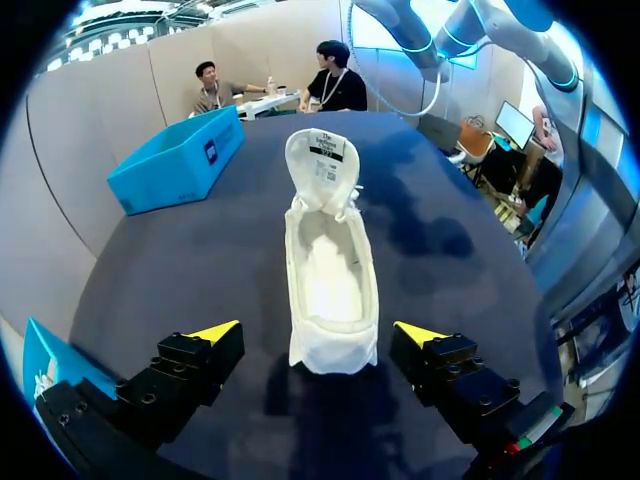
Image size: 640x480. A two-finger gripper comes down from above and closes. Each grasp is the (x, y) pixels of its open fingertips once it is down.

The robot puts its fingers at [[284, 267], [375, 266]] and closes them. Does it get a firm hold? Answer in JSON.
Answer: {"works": true}

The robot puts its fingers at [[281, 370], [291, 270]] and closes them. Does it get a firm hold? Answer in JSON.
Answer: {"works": false, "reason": "slips"}

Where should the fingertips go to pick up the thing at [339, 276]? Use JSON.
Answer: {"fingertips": [[283, 270], [375, 267]]}

